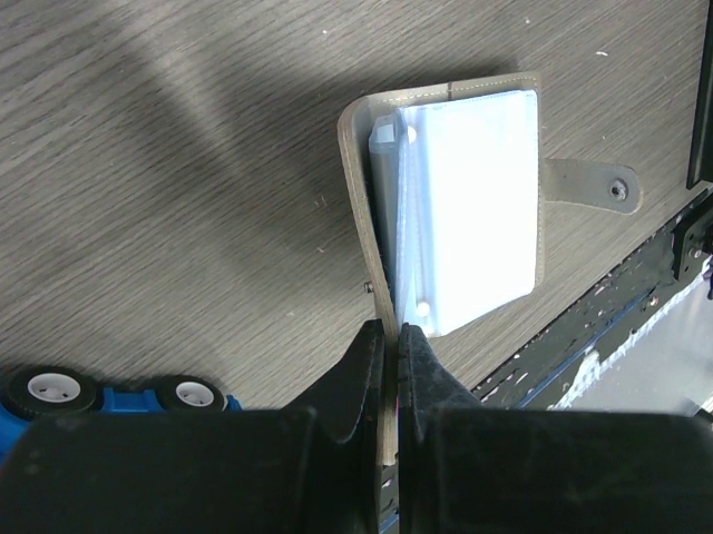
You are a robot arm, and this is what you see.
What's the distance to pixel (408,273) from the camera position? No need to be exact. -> 15 cm
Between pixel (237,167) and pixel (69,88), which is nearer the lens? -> Pixel (69,88)
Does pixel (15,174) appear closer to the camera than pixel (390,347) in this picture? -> Nope
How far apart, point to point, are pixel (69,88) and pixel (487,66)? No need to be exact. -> 16 cm
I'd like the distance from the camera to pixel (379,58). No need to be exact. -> 18 cm
